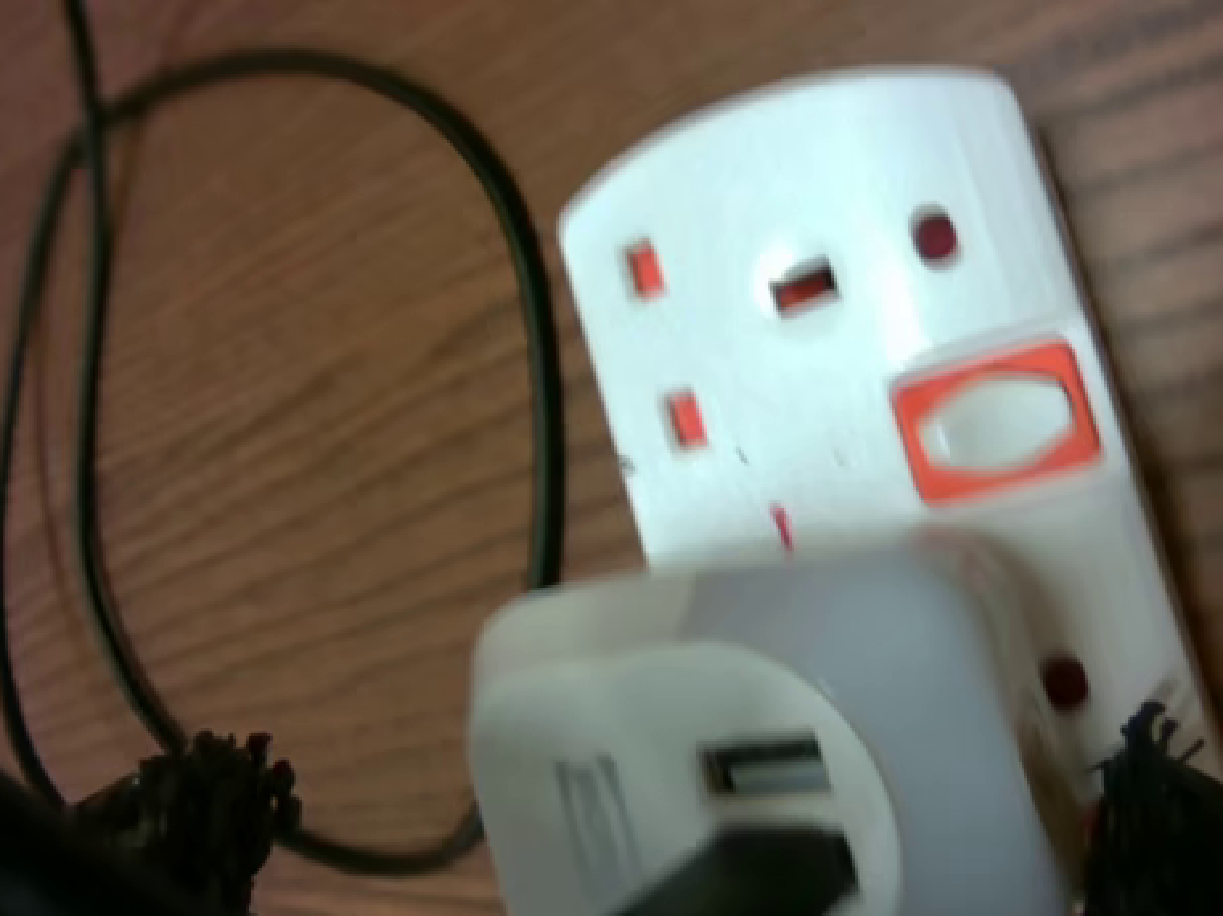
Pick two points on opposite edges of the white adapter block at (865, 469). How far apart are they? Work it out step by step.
True size ≈ 6.4 cm
Endpoints: (641, 537), (1112, 396)
Size in the image = √((1112 - 641)² + (537 - 396)²) = 492 px
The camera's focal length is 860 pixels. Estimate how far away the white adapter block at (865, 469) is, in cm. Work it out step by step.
Depth = focal length × true size / size in the image = 860 × 6.4 / 492 = 11.2 cm
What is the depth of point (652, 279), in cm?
12.1
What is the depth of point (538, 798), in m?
0.096
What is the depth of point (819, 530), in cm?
11.1
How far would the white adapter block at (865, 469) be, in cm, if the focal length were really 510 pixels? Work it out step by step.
Depth = focal length × true size / size in the image = 510 × 6.4 / 492 = 6.6 cm
